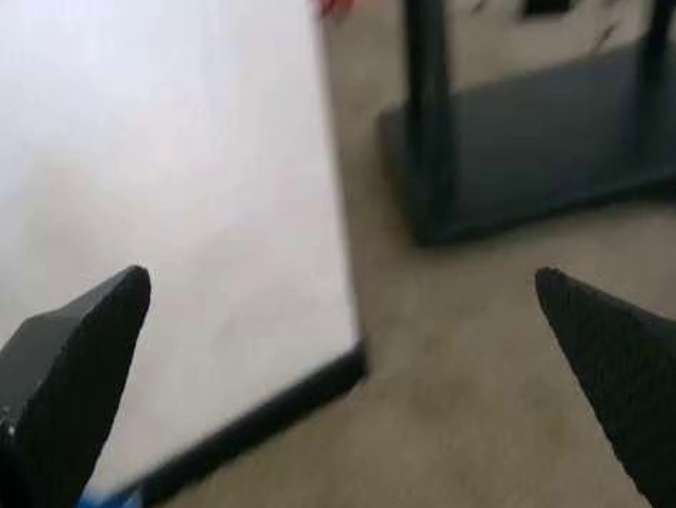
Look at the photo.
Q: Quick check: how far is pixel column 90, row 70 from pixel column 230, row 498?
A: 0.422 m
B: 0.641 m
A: A
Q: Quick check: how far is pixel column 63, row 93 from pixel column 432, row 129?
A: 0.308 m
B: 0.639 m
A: B
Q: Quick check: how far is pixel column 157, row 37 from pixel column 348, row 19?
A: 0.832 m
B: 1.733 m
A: B
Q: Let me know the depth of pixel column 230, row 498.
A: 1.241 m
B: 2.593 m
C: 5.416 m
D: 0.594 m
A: D
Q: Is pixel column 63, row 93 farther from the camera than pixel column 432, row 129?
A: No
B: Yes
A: A
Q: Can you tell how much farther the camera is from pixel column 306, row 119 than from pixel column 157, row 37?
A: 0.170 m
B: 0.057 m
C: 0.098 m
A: C
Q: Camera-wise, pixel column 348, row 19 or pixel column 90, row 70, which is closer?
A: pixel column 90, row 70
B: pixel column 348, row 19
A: A
